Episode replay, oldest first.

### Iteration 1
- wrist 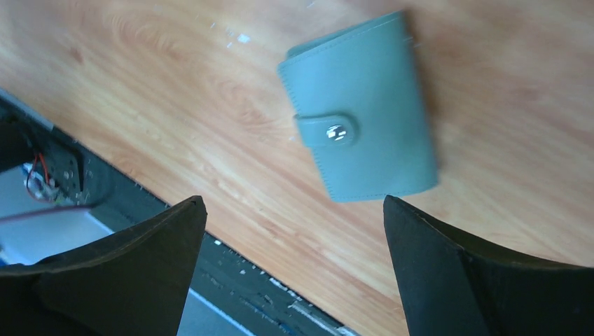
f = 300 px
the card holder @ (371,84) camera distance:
16.9 cm

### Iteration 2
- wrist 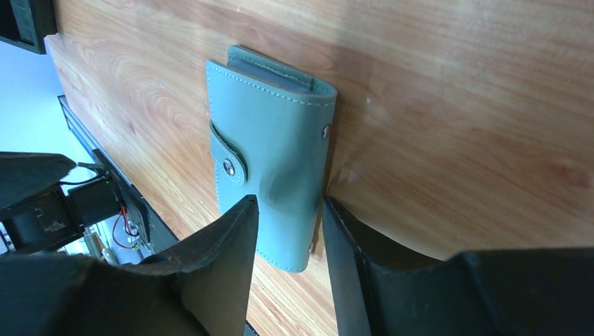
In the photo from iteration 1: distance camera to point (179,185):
31.8 cm
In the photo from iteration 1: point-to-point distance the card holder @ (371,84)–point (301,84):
4.3 cm
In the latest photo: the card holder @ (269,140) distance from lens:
13.5 cm
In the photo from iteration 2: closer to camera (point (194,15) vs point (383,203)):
Point (383,203)
